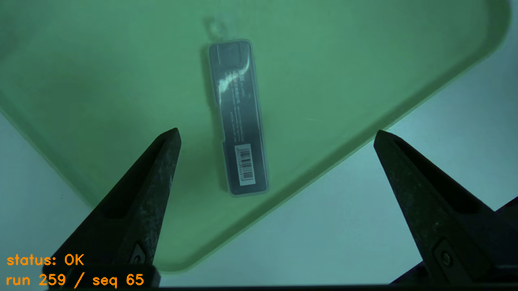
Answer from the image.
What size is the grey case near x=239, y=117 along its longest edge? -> 123 mm
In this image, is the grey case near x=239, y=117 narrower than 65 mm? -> Yes
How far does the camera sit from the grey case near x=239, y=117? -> 208 mm
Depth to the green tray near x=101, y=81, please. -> 213 mm
